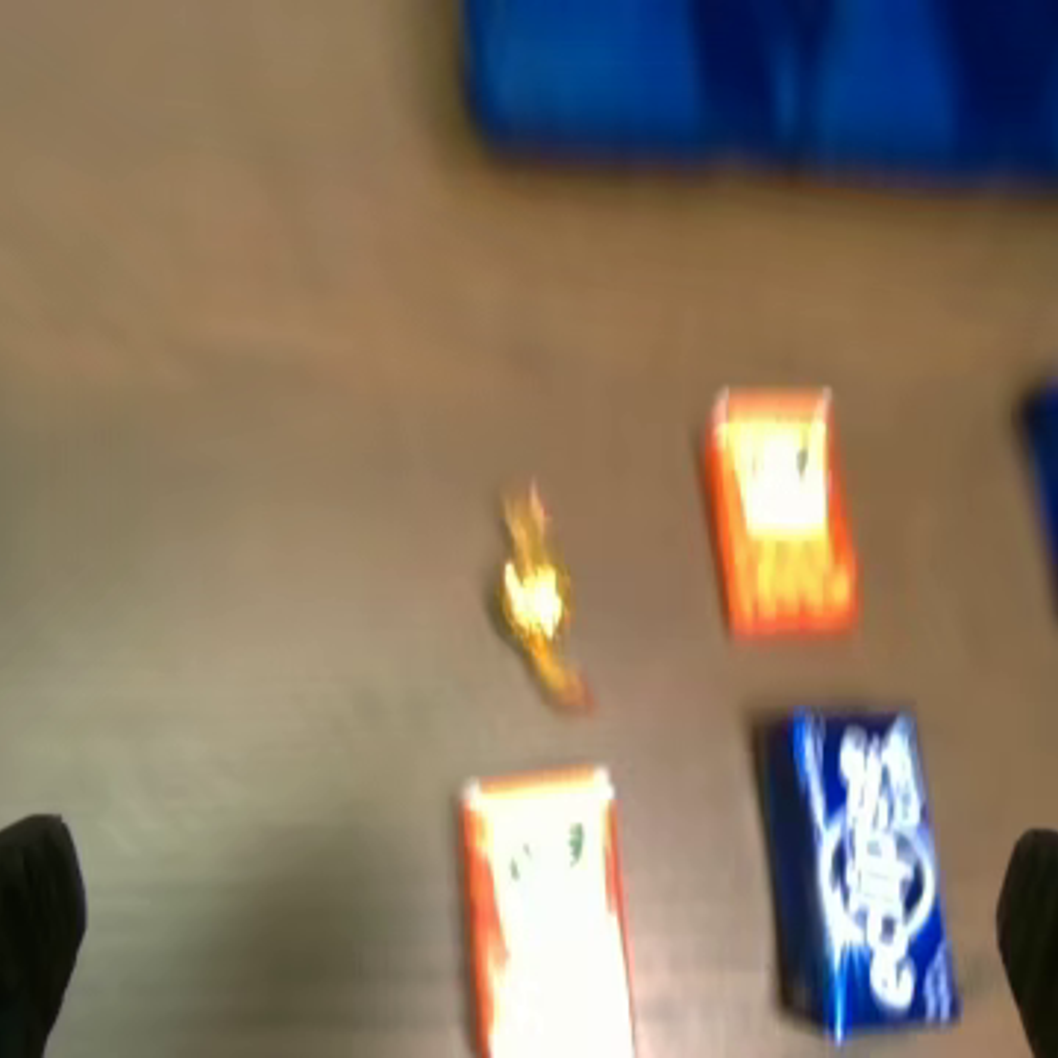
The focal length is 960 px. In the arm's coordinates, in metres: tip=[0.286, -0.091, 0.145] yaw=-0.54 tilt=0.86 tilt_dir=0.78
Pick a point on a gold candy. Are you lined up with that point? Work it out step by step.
Gold candy: pixel (536, 606)
Spot straight below the gripper: (382, 880)
Offset right in the image ≈ 0.036 m
Offset up in the image ≈ 0.072 m
Image right, in the arm's axes = (cos(yaw), sin(yaw)) = (cos(-0.54), sin(-0.54)) = (0.858, -0.514)
Image up, in the arm's axes = (-sin(yaw), cos(yaw)) = (0.514, 0.858)
Move = offset right × image right + offset up × image up = 0.036 × (0.858, -0.514) + 0.072 × (0.514, 0.858) = (0.068, 0.043) m
Goal = tip + move = (0.286, -0.091) + (0.068, 0.043) = (0.354, -0.048) m
Length of the move = √(0.068² + 0.043²) = 0.080 m
Lined up (within 0.02 m)? 0.080 ≥ 0.02, so no
